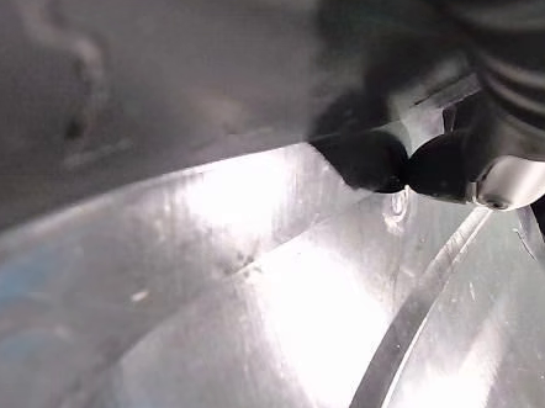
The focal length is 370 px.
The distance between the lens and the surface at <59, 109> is 3.7 inches.
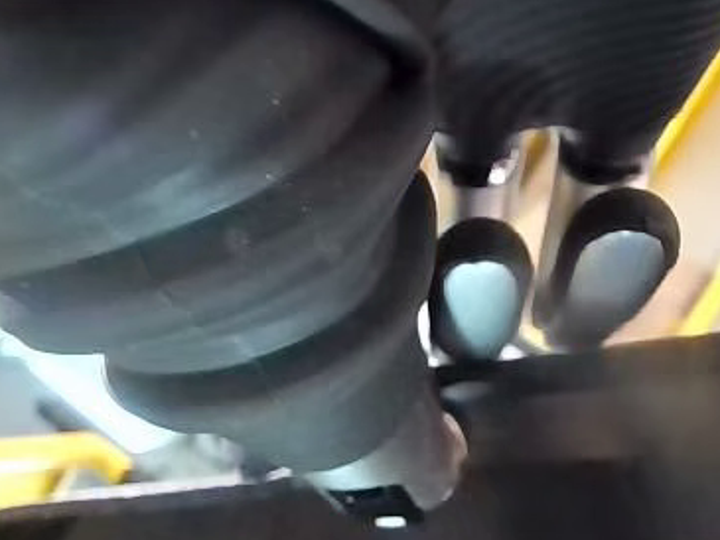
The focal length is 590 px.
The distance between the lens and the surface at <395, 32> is 2.4 inches.
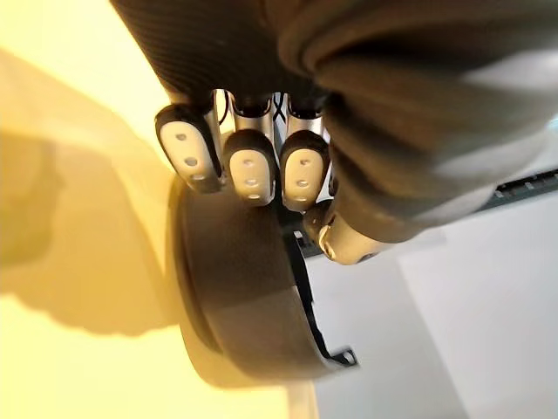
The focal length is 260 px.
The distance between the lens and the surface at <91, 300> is 3.1 inches.
